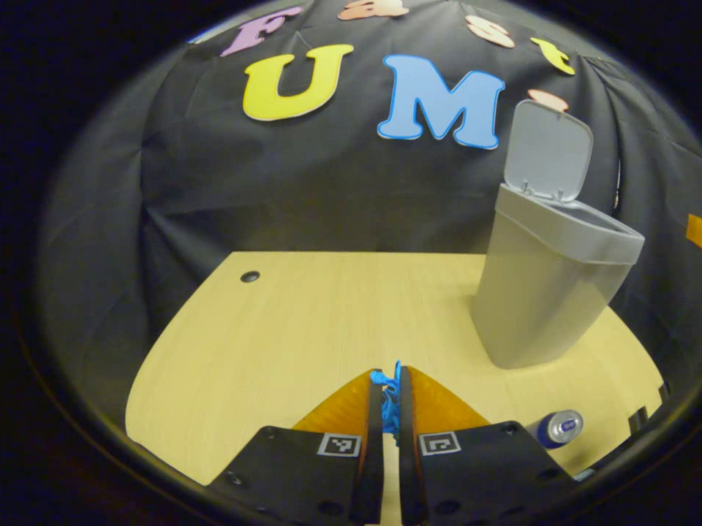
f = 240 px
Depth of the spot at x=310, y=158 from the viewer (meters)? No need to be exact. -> About 0.41 meters
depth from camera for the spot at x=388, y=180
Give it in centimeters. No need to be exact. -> About 42 centimeters
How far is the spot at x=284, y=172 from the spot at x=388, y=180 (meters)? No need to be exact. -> About 0.21 meters
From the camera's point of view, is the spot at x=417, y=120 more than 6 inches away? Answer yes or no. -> Yes
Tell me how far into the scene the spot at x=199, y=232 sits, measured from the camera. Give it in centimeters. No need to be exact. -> About 51 centimeters
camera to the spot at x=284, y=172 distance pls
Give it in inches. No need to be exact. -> About 17 inches
